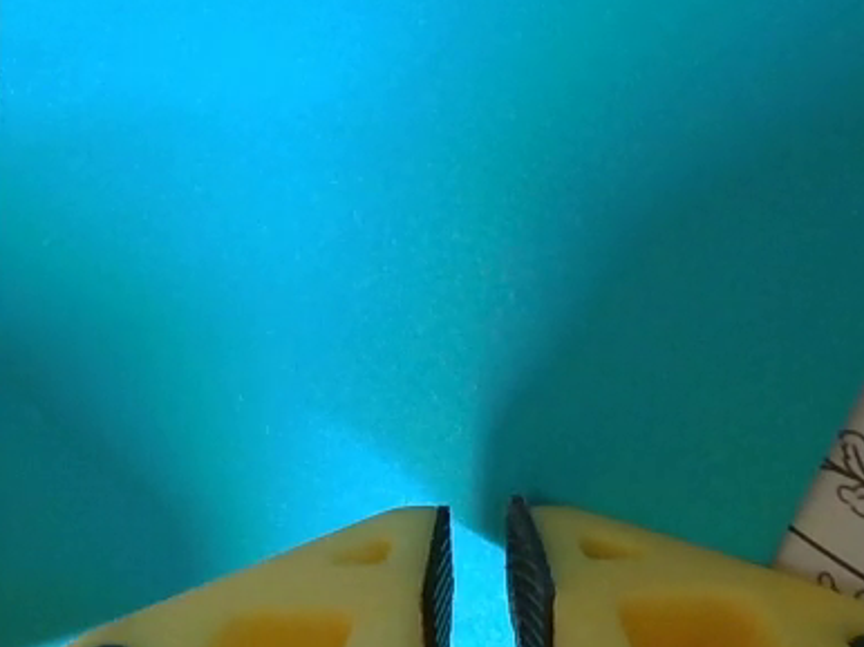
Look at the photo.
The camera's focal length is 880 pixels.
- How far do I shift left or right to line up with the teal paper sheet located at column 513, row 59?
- Right by 0.2 cm.
